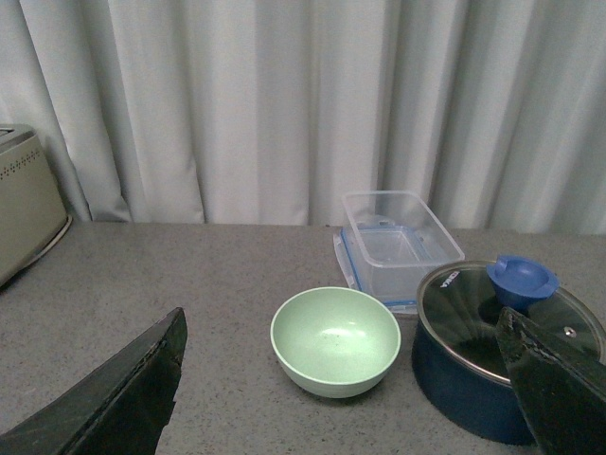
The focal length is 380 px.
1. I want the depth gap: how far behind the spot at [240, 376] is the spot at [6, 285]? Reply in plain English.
Close to 0.137 m.
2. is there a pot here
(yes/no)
Yes.
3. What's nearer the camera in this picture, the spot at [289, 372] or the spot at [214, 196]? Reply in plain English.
The spot at [289, 372] is closer.
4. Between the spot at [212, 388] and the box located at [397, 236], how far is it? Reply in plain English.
Looks like 0.407 m.
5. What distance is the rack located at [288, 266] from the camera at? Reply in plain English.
I don't see any rack in this image.
